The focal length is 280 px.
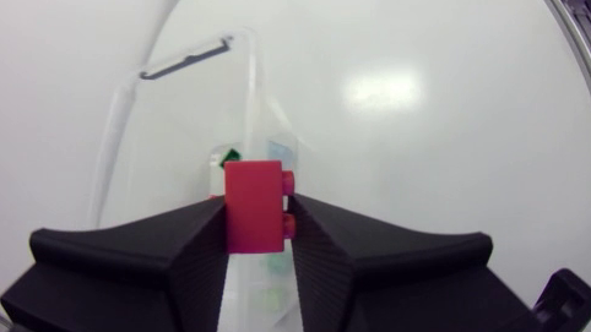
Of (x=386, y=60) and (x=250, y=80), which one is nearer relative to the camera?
(x=250, y=80)

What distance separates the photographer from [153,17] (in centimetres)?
59.0

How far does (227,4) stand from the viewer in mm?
534

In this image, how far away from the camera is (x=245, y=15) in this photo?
0.496 meters

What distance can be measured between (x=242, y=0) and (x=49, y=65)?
0.429m

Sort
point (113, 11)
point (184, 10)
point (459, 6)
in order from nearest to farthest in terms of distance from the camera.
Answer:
1. point (459, 6)
2. point (113, 11)
3. point (184, 10)

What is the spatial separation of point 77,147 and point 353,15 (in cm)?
56.6

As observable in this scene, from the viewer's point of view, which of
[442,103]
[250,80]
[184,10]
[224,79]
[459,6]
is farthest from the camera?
[184,10]

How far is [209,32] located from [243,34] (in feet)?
1.193

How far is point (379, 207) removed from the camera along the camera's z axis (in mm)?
312

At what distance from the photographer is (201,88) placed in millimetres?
300

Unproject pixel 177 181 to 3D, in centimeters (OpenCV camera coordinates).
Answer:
(-15.1, 2.4, 33.6)

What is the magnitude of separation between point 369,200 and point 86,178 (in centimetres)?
50.8

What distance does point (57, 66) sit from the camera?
35.2 cm

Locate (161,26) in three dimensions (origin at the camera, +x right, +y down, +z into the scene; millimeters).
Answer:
(-360, -373, 618)

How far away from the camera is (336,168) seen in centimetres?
34.4

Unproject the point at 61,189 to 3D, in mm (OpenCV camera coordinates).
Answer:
(-425, 62, 381)

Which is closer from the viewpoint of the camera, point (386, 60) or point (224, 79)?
point (224, 79)

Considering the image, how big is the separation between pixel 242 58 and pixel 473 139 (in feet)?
0.945

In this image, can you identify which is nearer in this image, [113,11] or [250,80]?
[250,80]

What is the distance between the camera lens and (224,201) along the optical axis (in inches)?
3.69

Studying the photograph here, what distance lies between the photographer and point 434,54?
340mm
